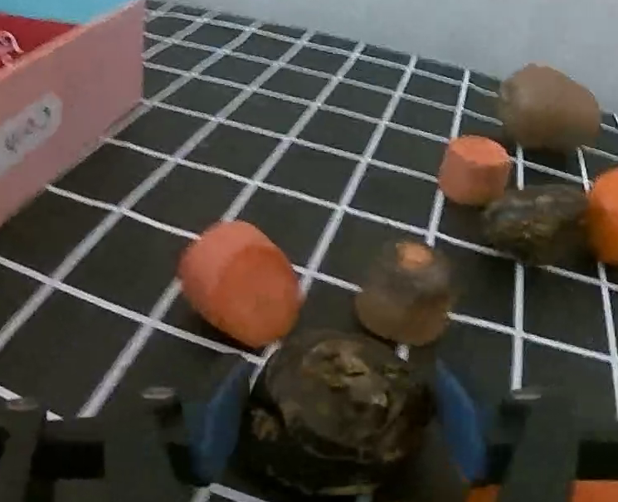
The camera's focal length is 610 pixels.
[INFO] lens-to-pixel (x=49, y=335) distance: 0.179 meters
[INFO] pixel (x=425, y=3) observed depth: 0.433 meters
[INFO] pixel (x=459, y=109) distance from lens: 0.361 meters
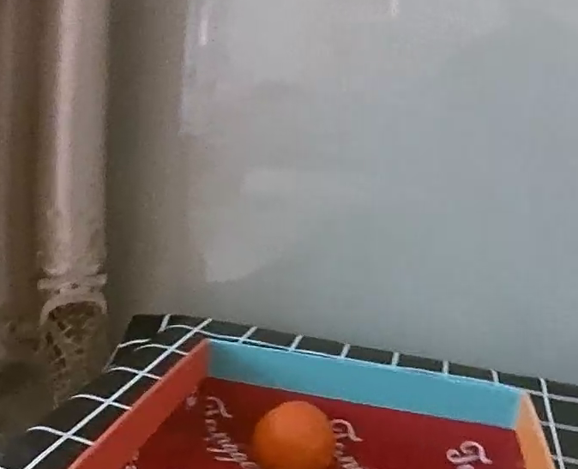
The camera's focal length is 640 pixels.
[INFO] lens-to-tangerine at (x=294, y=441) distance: 0.285 meters
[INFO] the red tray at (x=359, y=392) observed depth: 0.311 meters
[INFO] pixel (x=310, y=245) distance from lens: 0.536 meters
